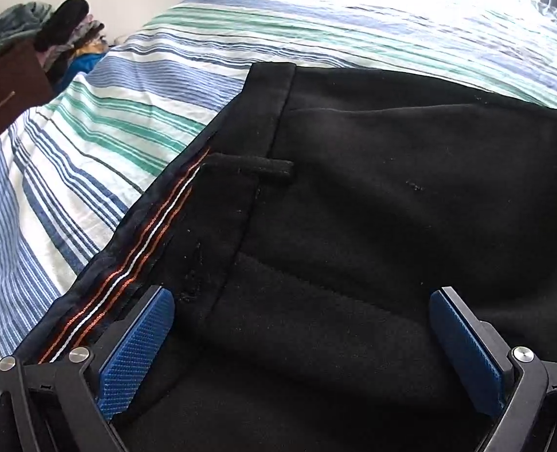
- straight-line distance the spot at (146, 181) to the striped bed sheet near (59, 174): 8.4 cm
